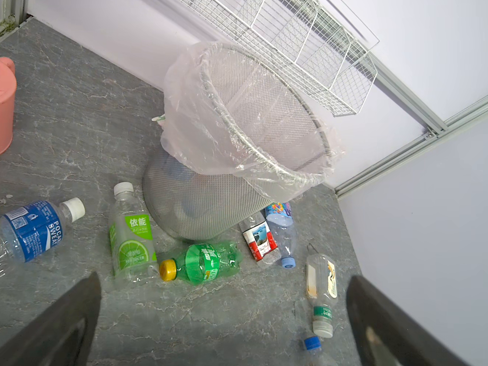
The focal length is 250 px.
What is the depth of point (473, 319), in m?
0.598
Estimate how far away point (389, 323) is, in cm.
7.1
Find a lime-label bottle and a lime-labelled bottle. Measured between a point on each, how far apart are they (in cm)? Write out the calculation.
Lime-label bottle: pixel (129, 220), depth ≈ 39.5 cm
Lime-labelled bottle: pixel (201, 263), depth ≈ 42.4 cm
Difference in the image plane ≈ 13.5 cm
Depth difference = 42.4 - 39.5 = 2.9 cm
Total distance = √(difference in the image plane² + depth difference²) = √(13.5² + 2.9²) = 13.8 cm
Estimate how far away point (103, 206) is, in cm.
43.9
